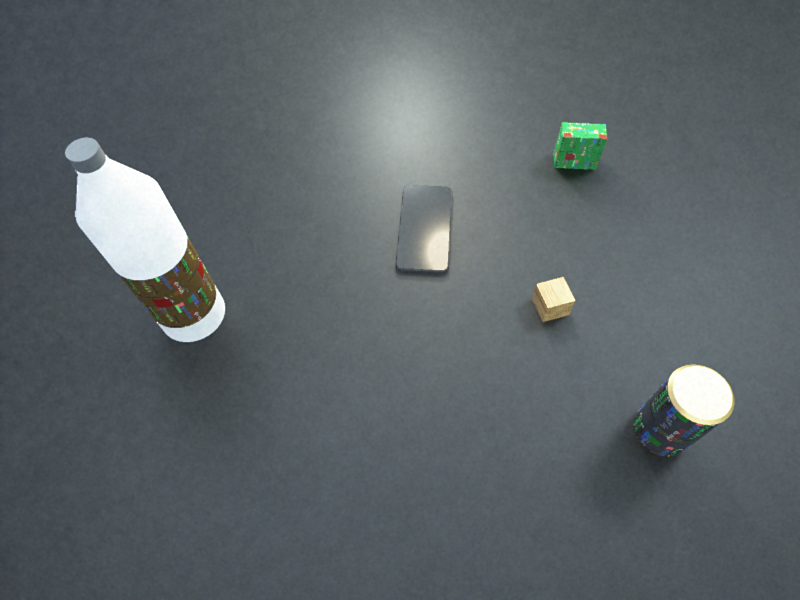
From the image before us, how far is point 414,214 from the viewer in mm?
881

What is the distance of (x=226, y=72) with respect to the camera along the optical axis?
3.495 ft

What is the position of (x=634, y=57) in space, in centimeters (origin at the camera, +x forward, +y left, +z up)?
(105.5, -41.6, 43.0)

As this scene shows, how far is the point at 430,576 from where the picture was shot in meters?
0.642

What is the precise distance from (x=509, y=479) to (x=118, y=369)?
51.6cm

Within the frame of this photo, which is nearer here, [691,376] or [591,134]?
[691,376]

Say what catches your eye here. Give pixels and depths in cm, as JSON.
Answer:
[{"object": "block", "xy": [553, 299], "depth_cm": 76.7}, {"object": "phone", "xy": [424, 229], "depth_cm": 86.7}]

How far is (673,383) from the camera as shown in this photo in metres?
0.616

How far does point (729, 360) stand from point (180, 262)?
0.685 m

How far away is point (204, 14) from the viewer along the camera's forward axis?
1153 mm

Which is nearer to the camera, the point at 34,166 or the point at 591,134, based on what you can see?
the point at 591,134

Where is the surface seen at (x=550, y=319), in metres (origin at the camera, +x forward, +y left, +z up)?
(0.793, -0.201, -0.026)

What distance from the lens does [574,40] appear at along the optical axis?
3.553 feet

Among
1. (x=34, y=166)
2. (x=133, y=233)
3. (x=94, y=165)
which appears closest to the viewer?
(x=94, y=165)

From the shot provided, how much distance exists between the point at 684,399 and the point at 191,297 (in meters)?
0.566

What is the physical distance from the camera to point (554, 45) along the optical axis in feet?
3.535

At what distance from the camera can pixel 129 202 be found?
585mm

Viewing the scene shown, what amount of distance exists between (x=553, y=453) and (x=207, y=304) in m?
0.466
